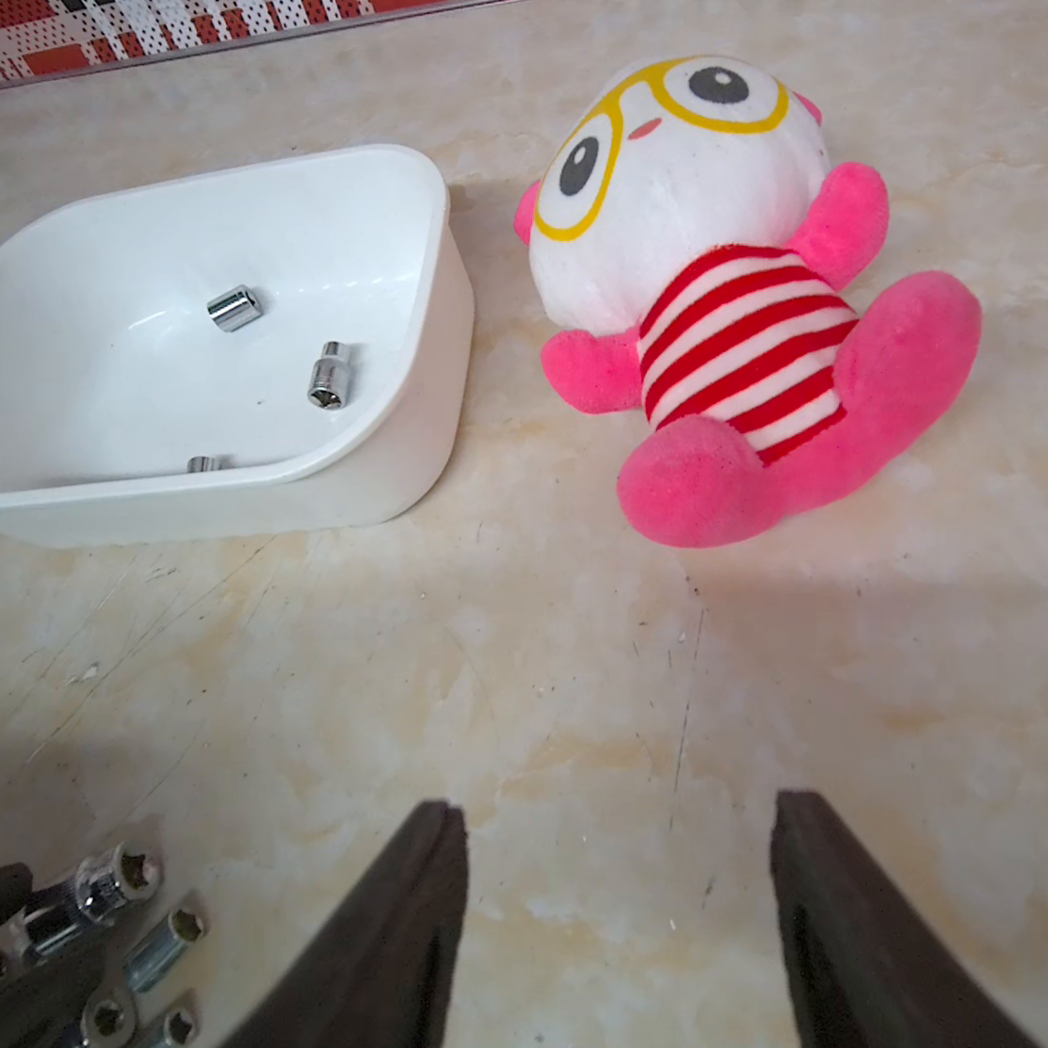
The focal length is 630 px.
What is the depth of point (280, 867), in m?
0.221
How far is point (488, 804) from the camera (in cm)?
21.8
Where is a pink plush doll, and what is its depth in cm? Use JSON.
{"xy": [695, 230], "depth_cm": 21.1}
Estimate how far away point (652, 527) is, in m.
0.192
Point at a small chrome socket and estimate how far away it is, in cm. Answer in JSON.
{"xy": [331, 379], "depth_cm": 30.4}
